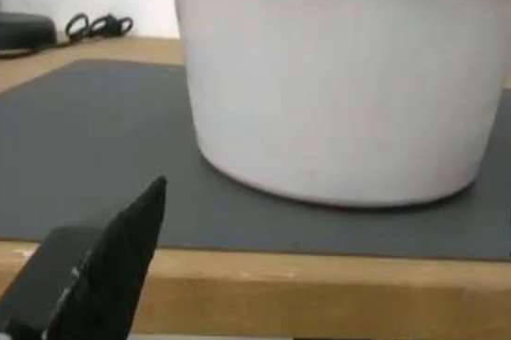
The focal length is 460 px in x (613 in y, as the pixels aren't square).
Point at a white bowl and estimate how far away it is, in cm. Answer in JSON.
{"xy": [350, 68], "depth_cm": 21.5}
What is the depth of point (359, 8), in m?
0.204
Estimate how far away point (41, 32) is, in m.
0.624
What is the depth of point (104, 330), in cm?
9.5
